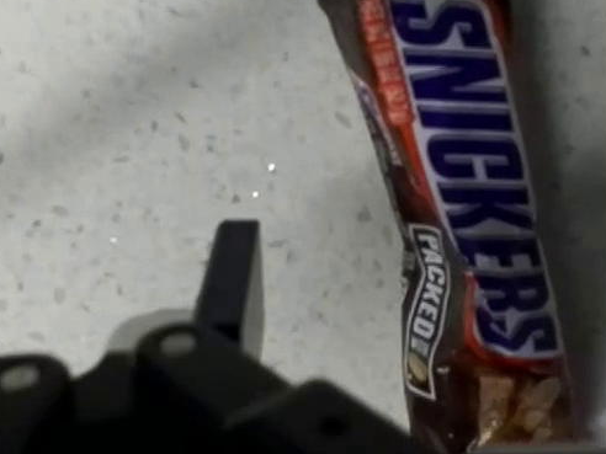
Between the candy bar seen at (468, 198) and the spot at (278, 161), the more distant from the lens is the spot at (278, 161).
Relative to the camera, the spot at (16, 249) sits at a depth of 21.0 cm.
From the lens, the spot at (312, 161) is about 19.6 cm away.
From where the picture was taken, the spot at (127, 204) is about 20.3 cm away.
